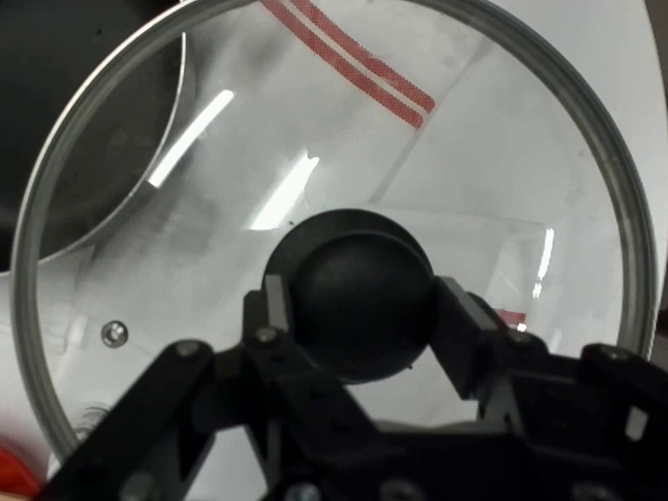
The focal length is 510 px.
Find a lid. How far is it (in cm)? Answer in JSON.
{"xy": [396, 108], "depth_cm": 37.1}
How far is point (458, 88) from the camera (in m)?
0.374
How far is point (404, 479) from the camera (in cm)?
7.6
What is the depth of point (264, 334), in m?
0.125
